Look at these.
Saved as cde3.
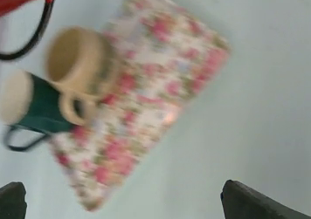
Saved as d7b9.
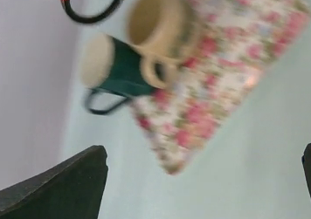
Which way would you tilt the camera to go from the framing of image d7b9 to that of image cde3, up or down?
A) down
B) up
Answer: B
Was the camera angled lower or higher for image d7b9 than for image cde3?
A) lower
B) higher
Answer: A
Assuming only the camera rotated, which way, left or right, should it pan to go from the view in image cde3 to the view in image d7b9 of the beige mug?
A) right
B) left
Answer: B
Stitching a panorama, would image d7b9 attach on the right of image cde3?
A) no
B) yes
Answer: A
